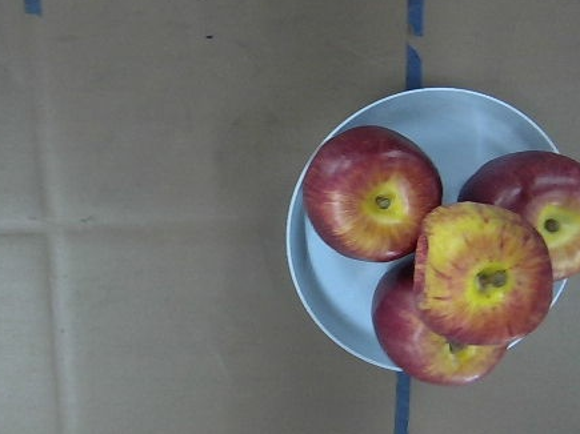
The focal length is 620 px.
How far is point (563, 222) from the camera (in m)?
0.339
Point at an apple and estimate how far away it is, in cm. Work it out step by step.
Location: (374, 187)
Edges: (336, 249), (401, 135)
Apparent span = sqrt((401 - 336)**2 + (249 - 135)**2) = 131 px
Real span ~ 7.2 cm
Distance from the camera = focal length * real span / apparent span = 620 * 7.2 / 131 = 34.1 cm
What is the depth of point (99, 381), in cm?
43.1
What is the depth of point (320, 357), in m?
0.427
